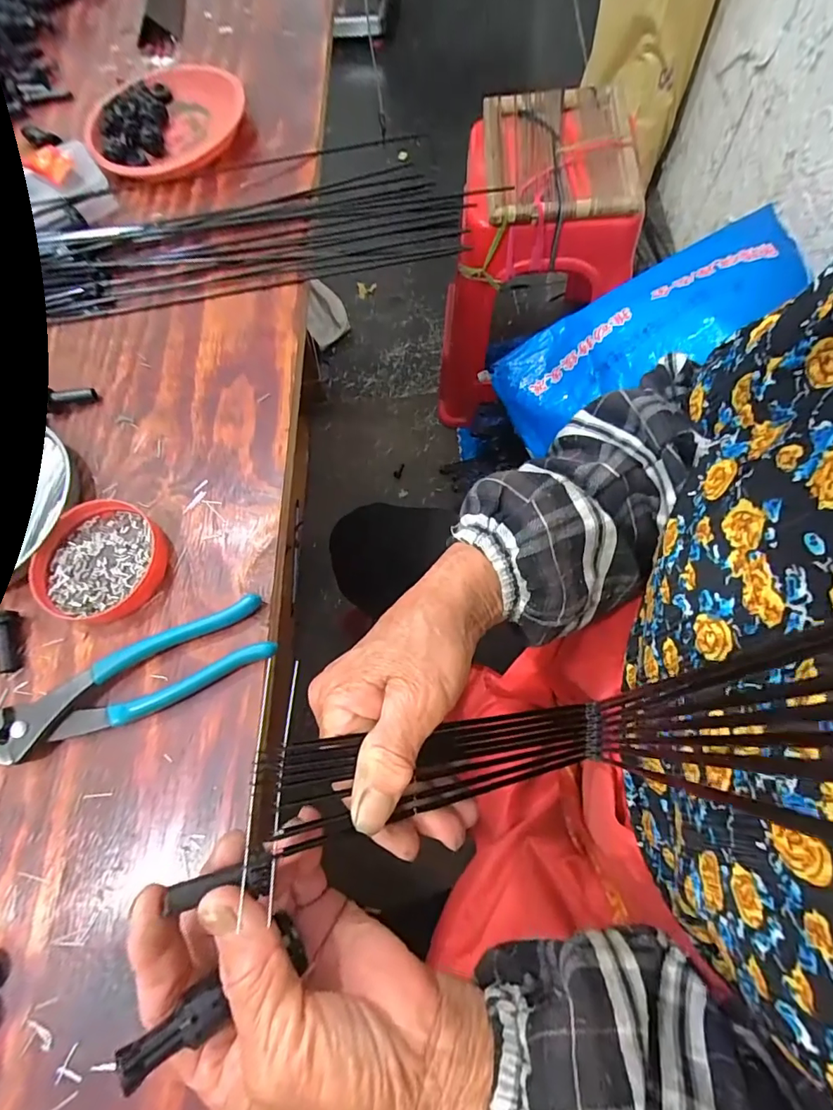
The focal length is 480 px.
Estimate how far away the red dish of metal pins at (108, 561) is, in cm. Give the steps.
Edges: (28, 566), (169, 566)
Actual size ≈ 9.2 cm
Size in pixels = 169 - 28 = 141 px
Depth = focal length · actual size / size in pixels = 480 · 9.2 / 141 = 31.3 cm
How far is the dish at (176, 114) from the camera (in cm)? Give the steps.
Edges: (93, 156), (243, 86)
Actual size ≈ 16.0 cm
Size in pixels = √((243 - 93)² + (156 - 86)²) = 166 px
Depth = focal length · actual size / size in pixels = 480 · 16.0 / 166 = 46.3 cm
